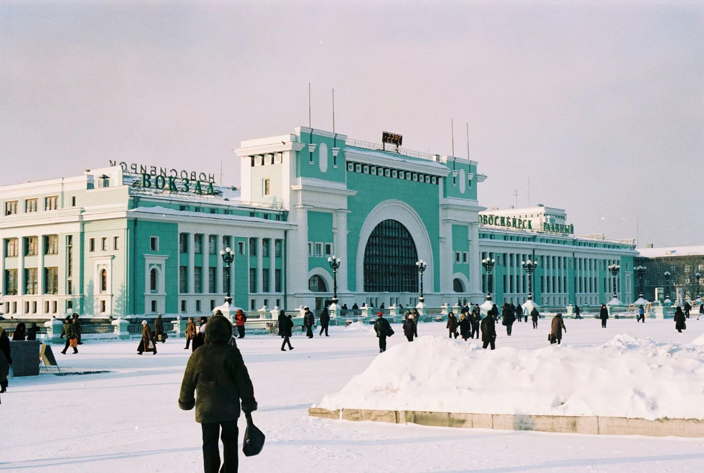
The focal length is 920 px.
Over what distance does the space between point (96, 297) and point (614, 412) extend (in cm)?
5816

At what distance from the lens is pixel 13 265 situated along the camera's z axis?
7275cm

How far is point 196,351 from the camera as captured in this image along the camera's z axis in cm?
908

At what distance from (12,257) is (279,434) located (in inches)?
2576

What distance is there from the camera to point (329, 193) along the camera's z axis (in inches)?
3137

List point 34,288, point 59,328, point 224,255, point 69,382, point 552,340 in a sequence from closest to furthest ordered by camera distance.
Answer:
point 69,382
point 552,340
point 59,328
point 224,255
point 34,288

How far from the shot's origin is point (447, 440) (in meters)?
12.4

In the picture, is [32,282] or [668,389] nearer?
[668,389]

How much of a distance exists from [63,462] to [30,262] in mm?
64141

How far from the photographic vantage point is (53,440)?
507 inches

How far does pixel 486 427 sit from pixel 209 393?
18.4 feet

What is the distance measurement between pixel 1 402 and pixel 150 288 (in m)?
49.6

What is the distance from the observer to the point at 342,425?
45.4ft

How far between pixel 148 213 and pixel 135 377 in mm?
44058

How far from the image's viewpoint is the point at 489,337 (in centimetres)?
2881

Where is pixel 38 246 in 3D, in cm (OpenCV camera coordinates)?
(-2418, 79, 7106)

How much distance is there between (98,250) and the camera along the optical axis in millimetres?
67188

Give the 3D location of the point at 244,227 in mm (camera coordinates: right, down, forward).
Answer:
(-8621, -689, 74062)

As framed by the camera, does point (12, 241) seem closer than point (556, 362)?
No

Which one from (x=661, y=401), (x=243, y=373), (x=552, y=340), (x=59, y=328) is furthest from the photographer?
(x=59, y=328)

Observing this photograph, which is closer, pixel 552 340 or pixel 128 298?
pixel 552 340

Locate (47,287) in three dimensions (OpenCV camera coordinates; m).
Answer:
(-23.31, 3.91, 70.50)

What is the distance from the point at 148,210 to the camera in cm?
6644
